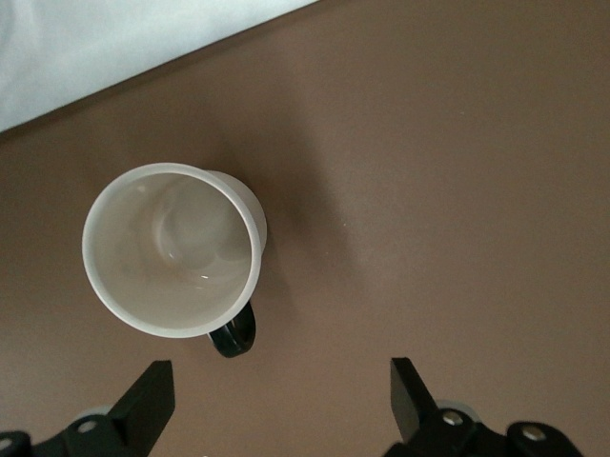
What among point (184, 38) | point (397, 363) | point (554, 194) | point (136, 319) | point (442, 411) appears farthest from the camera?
point (554, 194)

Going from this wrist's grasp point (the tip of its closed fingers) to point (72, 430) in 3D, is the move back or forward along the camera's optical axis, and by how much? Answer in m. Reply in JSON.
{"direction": "back", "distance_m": 0.063}

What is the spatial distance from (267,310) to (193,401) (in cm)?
10.0

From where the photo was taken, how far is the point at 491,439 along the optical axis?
0.10m

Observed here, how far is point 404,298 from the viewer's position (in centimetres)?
29.0

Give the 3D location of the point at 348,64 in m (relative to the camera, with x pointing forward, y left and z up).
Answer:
(0.264, -0.029, 0.119)

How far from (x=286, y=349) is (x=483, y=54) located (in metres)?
0.27

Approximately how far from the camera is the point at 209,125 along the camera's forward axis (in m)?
0.27

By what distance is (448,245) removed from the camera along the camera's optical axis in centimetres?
28.4

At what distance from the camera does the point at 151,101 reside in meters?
0.27

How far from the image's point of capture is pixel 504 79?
267 mm

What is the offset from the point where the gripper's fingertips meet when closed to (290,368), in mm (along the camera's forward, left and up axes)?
(134, 3, -53)

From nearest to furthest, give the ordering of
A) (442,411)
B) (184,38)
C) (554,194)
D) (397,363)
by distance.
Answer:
(442,411) < (397,363) < (184,38) < (554,194)

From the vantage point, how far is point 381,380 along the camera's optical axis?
0.985 ft

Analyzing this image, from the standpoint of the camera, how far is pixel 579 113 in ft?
0.89

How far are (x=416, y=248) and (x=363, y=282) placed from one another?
0.160 feet

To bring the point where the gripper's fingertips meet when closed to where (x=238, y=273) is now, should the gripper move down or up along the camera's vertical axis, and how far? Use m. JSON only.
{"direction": "up", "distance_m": 0.027}

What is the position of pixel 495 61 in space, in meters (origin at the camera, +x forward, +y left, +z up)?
(0.265, -0.136, 0.123)

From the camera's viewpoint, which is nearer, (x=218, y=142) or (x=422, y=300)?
(x=218, y=142)

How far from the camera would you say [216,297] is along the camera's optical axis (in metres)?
0.24

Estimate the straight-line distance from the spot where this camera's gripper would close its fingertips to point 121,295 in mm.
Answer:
112

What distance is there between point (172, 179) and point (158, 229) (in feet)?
0.13

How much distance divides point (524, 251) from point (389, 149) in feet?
0.44

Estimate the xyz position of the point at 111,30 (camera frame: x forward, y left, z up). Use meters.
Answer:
(0.256, 0.137, 0.140)

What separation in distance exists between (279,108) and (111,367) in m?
0.24

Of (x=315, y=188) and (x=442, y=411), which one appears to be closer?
(x=442, y=411)

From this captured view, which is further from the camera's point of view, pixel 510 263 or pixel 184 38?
pixel 510 263
